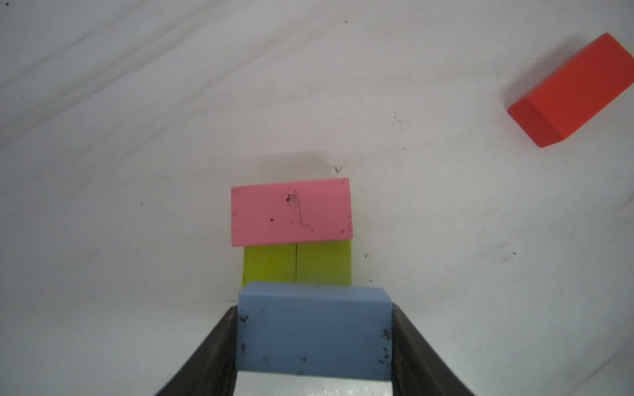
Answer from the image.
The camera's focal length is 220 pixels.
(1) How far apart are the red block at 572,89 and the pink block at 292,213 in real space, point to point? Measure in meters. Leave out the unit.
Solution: 0.168
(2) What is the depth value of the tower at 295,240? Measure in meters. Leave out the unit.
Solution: 0.110
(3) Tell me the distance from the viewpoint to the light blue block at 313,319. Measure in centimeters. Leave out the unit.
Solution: 8.5
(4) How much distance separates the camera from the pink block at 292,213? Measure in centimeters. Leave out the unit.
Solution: 11.1
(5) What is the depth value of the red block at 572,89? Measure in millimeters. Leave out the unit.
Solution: 123
